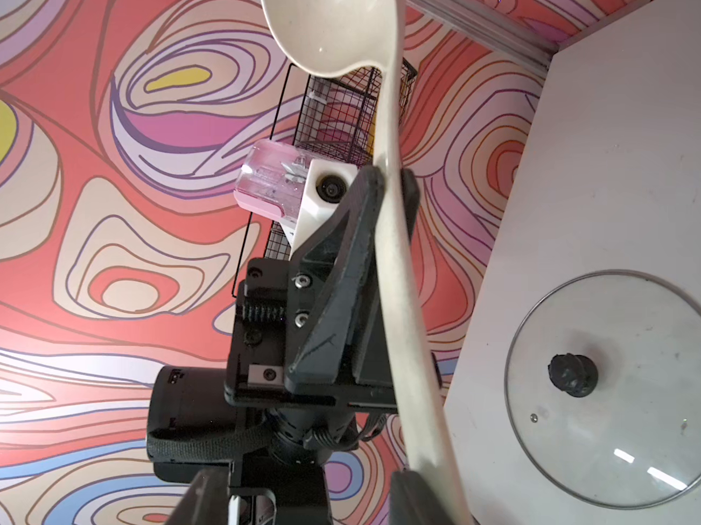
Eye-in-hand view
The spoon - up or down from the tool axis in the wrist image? To face the spoon head-on, the arm should shift in its camera frame up.
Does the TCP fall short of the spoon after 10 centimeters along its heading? Yes
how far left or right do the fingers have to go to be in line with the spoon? The side-to-side move that centers the gripper on the spoon is 0.1 centimeters left.
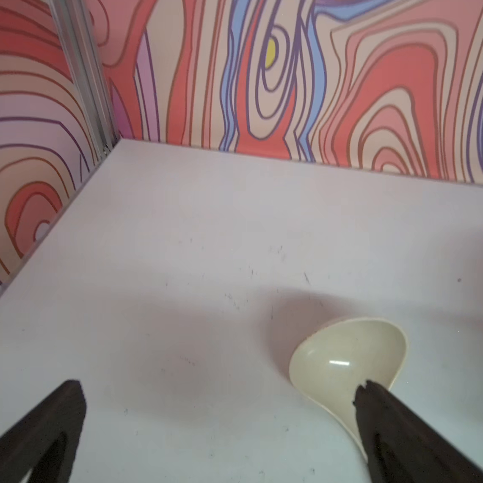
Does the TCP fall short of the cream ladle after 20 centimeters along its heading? No
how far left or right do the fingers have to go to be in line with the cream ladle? The side-to-side move that centers the gripper on the cream ladle is 11.5 centimeters right.
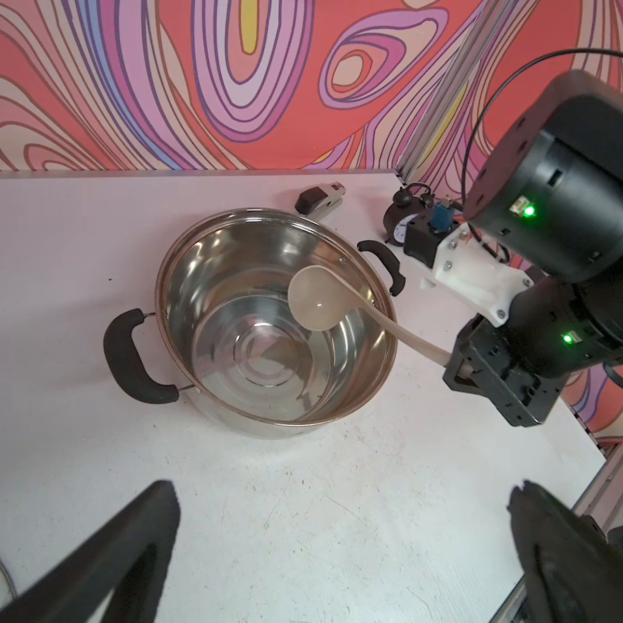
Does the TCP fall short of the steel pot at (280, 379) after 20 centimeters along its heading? Yes
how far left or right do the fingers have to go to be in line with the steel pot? The side-to-side move that centers the gripper on the steel pot is 8.5 centimeters left.
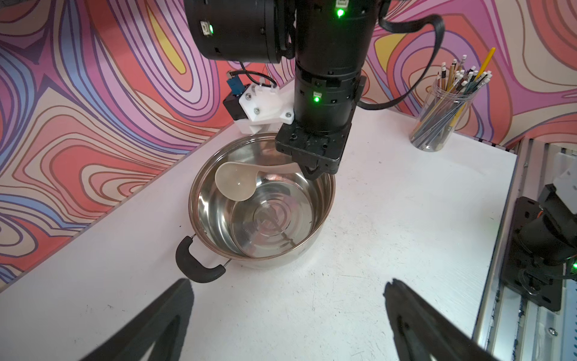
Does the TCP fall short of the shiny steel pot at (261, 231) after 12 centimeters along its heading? Yes
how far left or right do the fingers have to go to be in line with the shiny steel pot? The side-to-side move that centers the gripper on the shiny steel pot is 6.0 centimeters left.
